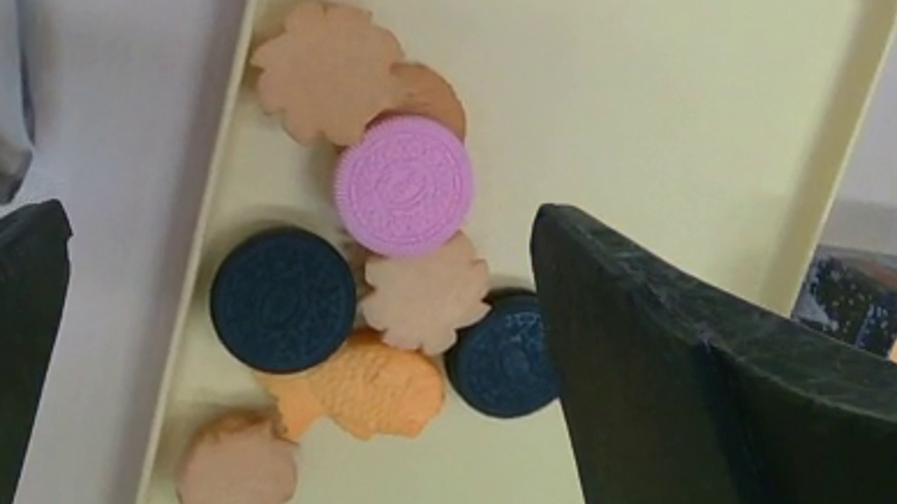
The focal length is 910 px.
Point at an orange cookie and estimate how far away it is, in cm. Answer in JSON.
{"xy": [324, 79], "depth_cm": 27.1}
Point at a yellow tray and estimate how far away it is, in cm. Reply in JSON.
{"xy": [660, 28], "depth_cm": 30.6}
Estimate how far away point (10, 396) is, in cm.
12.6
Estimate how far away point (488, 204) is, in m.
0.309
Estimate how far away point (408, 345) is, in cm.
30.1
